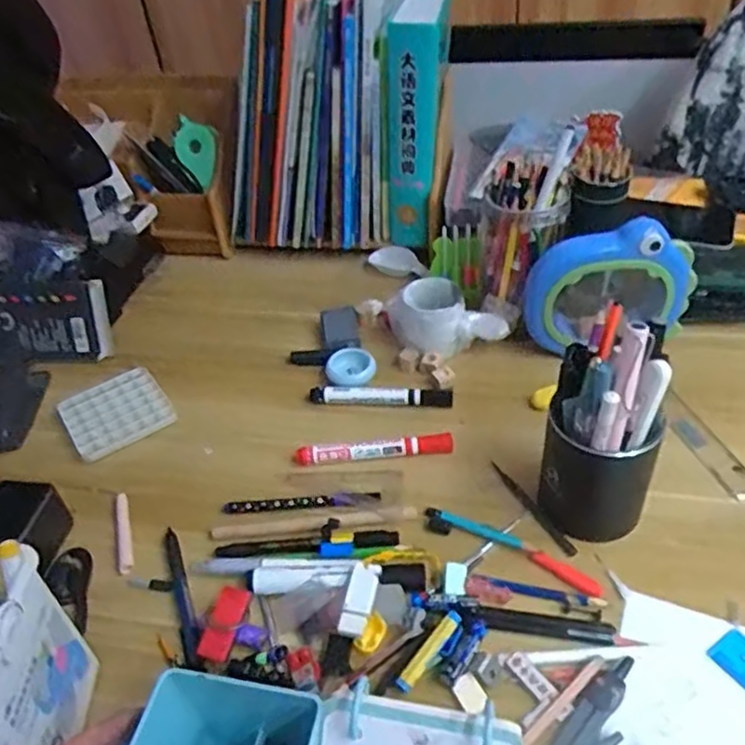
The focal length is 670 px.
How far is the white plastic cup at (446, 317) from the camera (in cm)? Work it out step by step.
Opposite edges: (388, 322), (507, 322)
Actual span across the line of sight ≈ 12.3 cm
Span in pixels = 507 - 388 = 119 px
Depth = focal length · actual span / span in pixels = 670 · 12.3 / 119 = 69.3 cm
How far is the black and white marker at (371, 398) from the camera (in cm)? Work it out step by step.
Opposite edges: (308, 395), (453, 399)
Actual span across the line of sight ≈ 14.2 cm
Span in pixels = √((453 - 308)² + (399 - 395)²) = 145 px
Depth = focal length · actual span / span in pixels = 670 · 14.2 / 145 = 65.6 cm
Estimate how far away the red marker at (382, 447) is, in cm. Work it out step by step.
Opposite edges: (292, 458), (454, 442)
Actual span across the line of sight ≈ 14.6 cm
Span in pixels = √((454 - 292)² + (458 - 442)²) = 163 px
Depth = focal length · actual span / span in pixels = 670 · 14.6 / 163 = 60.0 cm
